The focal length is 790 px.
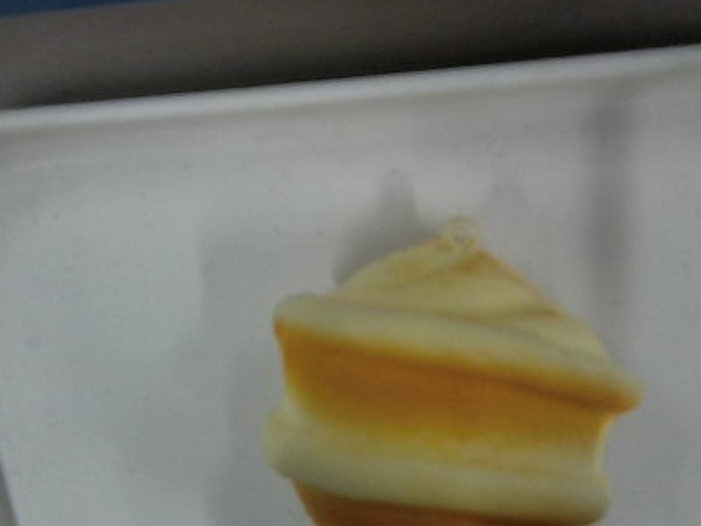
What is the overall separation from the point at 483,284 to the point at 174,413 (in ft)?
0.23

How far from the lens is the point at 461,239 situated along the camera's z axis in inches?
4.88

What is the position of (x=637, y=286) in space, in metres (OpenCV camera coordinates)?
(0.052, 0.004, 0.140)

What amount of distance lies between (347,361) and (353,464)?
0.01m

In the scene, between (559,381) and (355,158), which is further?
(355,158)

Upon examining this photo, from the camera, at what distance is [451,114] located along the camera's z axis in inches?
5.23

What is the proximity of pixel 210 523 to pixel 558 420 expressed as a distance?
84 mm

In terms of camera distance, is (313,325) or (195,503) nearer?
(313,325)

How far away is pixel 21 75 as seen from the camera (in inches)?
5.46

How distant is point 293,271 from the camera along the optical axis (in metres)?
0.14

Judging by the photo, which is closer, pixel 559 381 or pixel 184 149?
pixel 559 381

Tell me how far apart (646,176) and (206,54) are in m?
0.08

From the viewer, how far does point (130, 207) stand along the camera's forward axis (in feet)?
0.47

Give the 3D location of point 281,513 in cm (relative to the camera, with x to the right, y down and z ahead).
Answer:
(-1.4, 5.1, 15.9)

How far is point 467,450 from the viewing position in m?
0.11

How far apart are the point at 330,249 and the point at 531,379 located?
49mm

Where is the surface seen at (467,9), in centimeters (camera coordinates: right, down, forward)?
(1.9, -4.2, 13.0)

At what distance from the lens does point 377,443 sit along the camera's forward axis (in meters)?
0.11

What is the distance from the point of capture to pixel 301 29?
0.13 meters

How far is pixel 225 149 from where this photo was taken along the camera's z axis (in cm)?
13.8

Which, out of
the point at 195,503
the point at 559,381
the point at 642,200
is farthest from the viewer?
the point at 195,503

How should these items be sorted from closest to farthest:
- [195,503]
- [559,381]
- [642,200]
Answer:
[559,381] → [642,200] → [195,503]

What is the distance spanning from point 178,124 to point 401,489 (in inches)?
2.79
